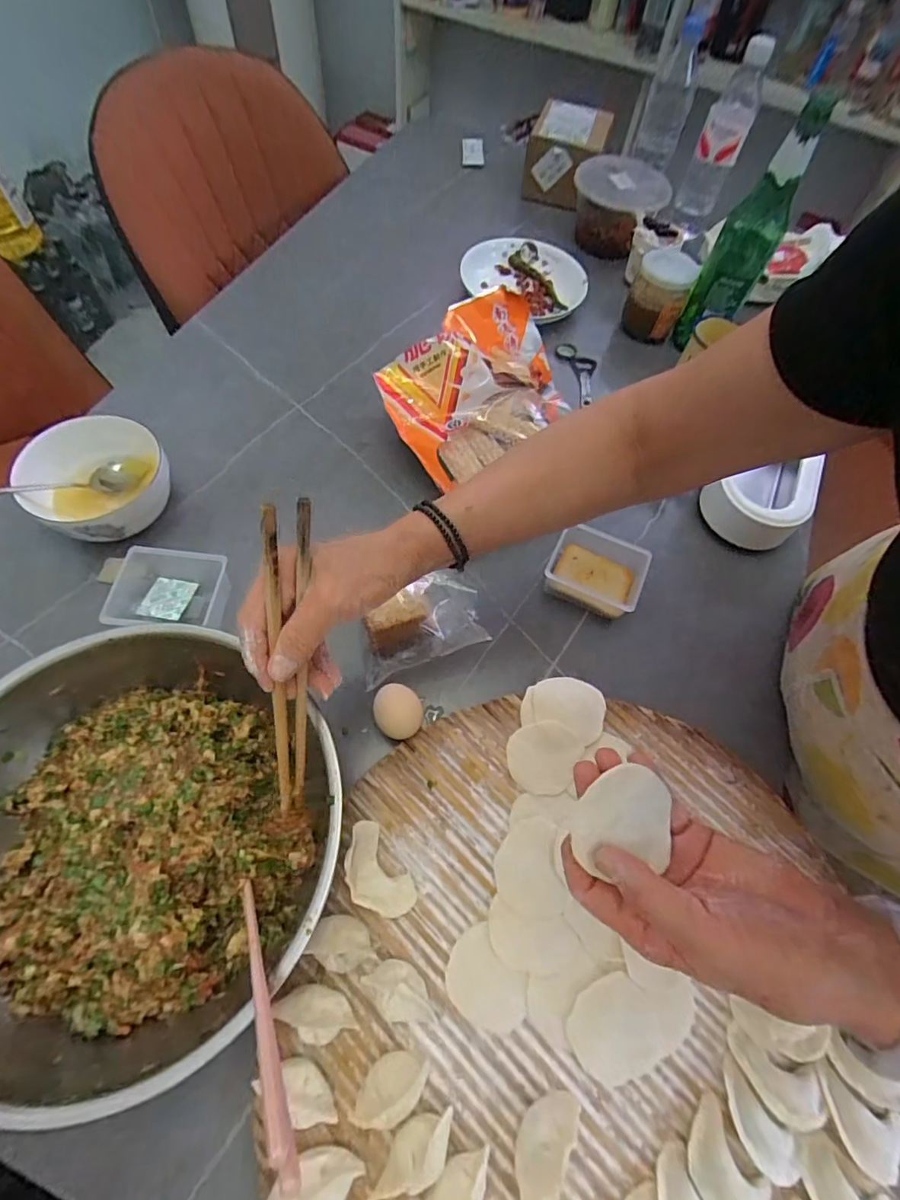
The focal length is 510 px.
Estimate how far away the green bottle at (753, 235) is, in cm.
61.5
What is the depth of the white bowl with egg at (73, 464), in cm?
50.5
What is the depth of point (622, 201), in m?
0.771
